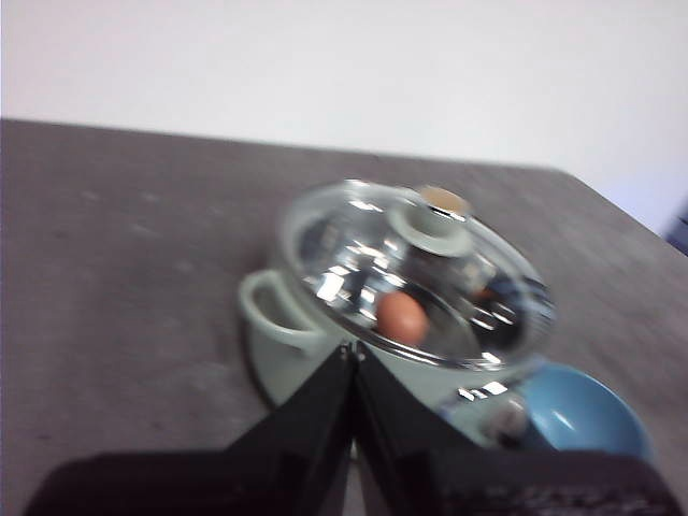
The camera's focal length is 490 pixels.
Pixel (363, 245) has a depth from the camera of 492 mm.
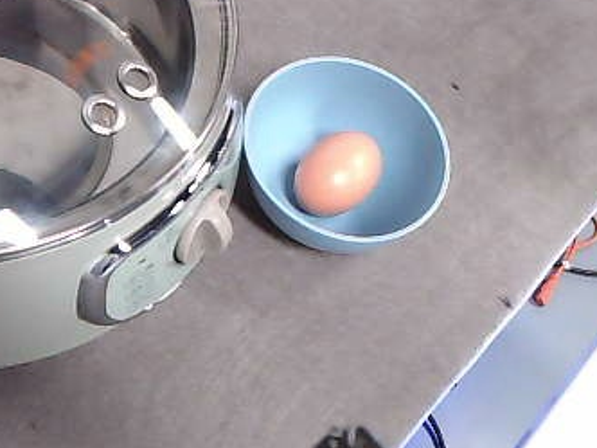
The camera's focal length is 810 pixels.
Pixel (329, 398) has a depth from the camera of 447 mm.
